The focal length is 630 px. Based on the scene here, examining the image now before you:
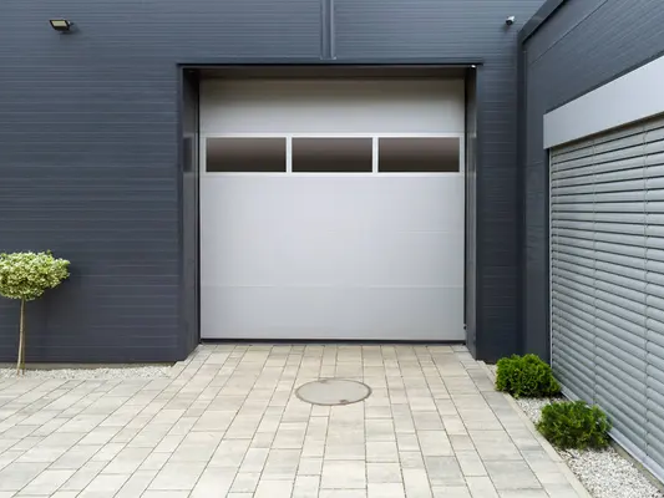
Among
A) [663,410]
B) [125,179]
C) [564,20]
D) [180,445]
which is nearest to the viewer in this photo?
[663,410]

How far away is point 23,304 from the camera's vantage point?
662cm

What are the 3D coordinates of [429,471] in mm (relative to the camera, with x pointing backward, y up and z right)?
(-4191, -1470, 642)

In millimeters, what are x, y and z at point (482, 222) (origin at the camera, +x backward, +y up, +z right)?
(-7161, 302, 1702)

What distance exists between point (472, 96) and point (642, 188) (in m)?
3.47

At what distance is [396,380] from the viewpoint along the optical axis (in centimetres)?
639

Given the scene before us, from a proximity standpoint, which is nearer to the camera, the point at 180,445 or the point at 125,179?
the point at 180,445

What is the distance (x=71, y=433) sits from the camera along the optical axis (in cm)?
494

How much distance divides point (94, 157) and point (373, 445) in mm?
4510

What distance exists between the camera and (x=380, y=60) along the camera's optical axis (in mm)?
7104

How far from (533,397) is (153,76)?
17.0 ft

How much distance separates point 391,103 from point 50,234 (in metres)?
4.30

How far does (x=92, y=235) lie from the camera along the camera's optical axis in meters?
7.05

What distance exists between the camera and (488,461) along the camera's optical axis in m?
4.35

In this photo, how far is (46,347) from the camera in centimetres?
709

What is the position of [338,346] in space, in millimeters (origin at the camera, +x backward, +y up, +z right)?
(-7922, -1223, 78)

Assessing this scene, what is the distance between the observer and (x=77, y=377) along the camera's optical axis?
666 centimetres

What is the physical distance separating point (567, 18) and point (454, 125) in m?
2.37

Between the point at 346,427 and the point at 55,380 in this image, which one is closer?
the point at 346,427

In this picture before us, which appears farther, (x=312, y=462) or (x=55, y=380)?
(x=55, y=380)

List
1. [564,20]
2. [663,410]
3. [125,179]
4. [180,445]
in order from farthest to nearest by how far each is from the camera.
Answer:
[125,179], [564,20], [180,445], [663,410]

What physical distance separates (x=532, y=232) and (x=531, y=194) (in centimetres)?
40

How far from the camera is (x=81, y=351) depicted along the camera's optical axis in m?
7.10
